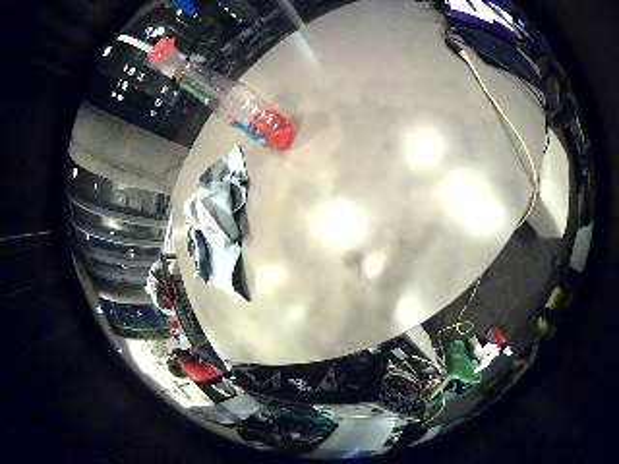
From the surface at 238,101 to the surface at 289,300 it is 0.307 m.
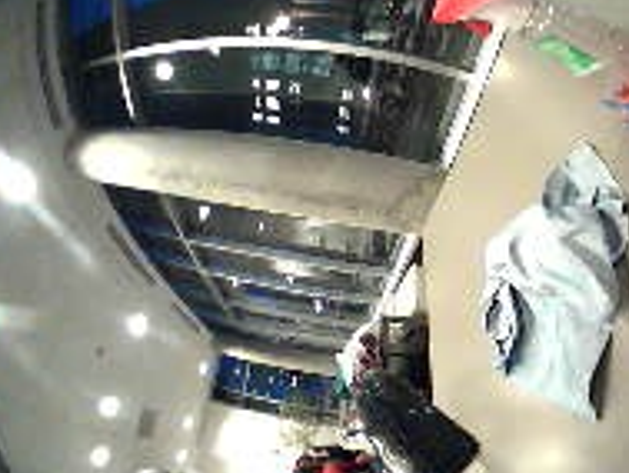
From the surface at 430,24 to the surface at 354,108 it is 1.261 m.
